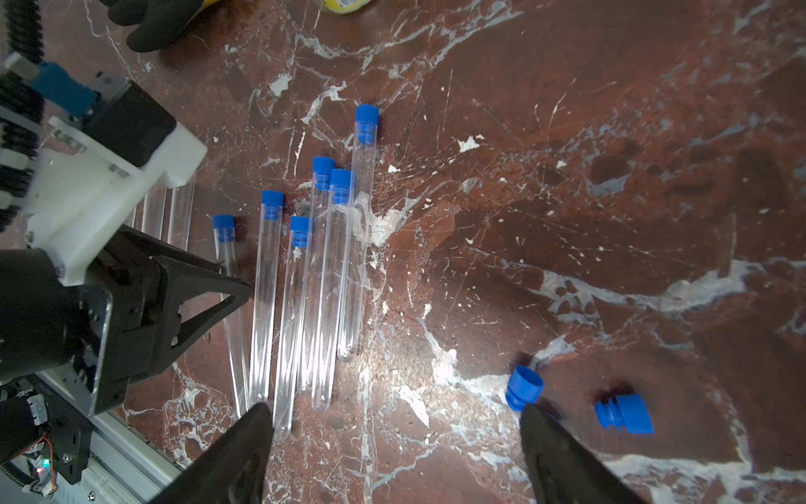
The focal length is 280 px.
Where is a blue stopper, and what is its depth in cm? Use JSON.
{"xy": [524, 387], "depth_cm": 14.9}
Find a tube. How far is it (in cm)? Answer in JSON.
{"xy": [300, 223], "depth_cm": 20.2}
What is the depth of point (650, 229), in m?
0.142
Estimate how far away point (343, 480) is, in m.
0.206
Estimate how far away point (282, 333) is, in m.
0.222
